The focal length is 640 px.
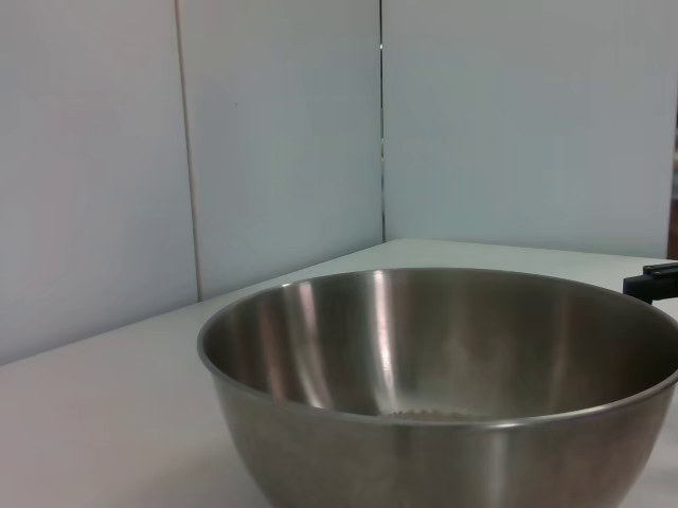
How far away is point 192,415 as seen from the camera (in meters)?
0.424

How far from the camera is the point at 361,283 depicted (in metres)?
0.403

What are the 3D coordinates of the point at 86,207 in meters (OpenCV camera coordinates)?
(-0.218, -0.043, 0.578)

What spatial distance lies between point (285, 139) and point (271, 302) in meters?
0.442

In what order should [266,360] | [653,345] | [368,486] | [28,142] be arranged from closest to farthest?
[368,486] → [653,345] → [266,360] → [28,142]

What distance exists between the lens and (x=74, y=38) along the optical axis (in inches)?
21.66

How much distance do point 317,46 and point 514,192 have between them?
0.324 metres

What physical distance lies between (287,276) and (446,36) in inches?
15.49

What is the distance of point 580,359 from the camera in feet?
1.110

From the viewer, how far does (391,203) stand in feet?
3.202

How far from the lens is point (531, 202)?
0.866m

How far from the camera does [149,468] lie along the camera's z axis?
1.186 ft

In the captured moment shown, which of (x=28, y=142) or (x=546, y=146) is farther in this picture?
(x=546, y=146)

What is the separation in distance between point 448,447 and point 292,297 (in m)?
0.186

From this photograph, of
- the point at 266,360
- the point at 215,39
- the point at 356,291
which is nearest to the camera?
the point at 266,360

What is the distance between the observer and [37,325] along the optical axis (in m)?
0.557

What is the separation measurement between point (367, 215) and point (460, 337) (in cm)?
56.4

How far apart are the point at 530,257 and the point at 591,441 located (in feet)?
2.067

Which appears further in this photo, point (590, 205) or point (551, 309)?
point (590, 205)

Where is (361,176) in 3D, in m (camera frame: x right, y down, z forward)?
(0.043, -0.115, 0.921)

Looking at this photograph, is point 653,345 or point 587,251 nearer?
point 653,345

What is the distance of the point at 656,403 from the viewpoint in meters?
0.229

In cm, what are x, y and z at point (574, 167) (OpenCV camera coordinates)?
(30.9, -11.3, 82.7)
